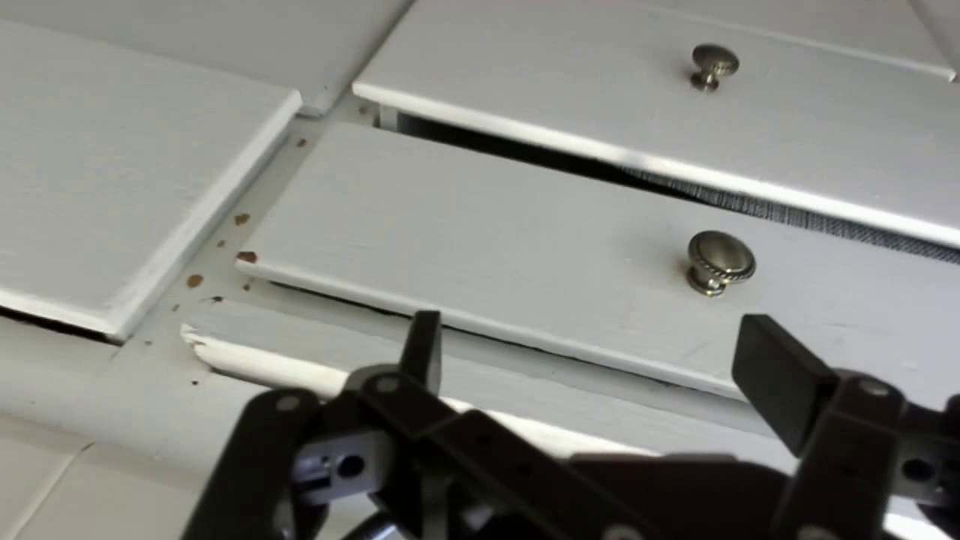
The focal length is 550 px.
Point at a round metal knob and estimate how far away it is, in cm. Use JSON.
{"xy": [721, 256], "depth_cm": 24.4}
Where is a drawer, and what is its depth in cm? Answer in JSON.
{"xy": [411, 226], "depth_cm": 25.2}
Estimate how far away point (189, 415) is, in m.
0.205
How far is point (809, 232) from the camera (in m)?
0.282
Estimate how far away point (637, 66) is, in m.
0.361
